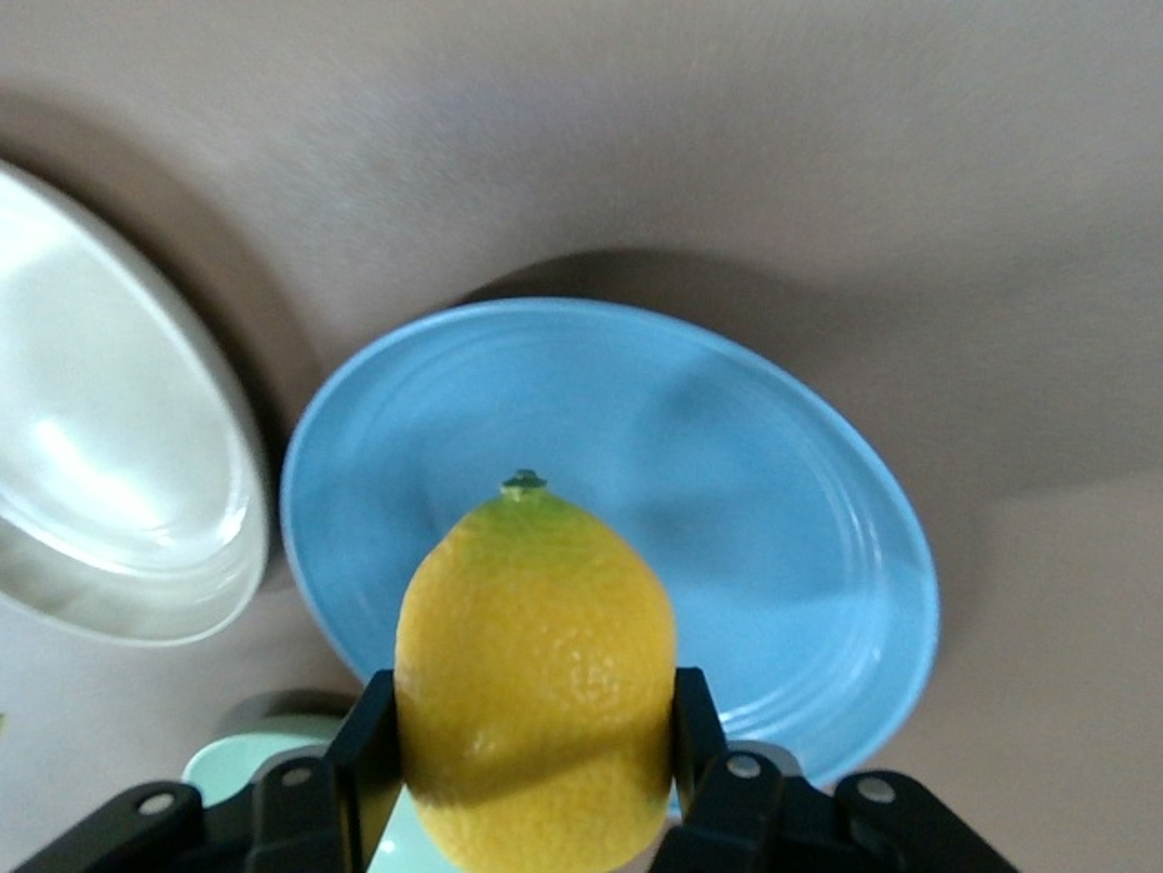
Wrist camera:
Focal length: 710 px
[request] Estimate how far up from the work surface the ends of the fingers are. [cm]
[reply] 8.2 centimeters
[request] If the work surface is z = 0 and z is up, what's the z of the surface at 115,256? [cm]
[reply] 1.8 centimeters
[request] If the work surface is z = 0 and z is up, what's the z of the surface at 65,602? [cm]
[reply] 2.6 centimeters
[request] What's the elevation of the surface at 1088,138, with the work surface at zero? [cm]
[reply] 0.0 centimeters
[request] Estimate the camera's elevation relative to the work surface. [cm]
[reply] 18.8 centimeters
